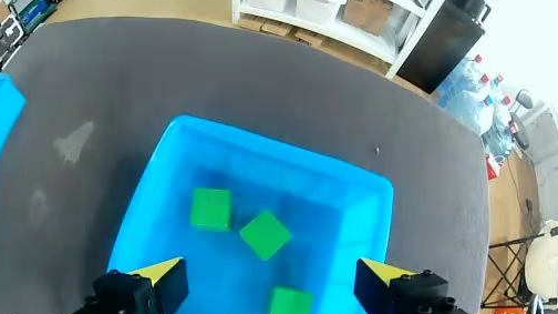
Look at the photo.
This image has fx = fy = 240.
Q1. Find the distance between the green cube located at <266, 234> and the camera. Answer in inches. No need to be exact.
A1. Approximately 7 in

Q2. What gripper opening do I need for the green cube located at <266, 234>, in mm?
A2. Approximately 27 mm

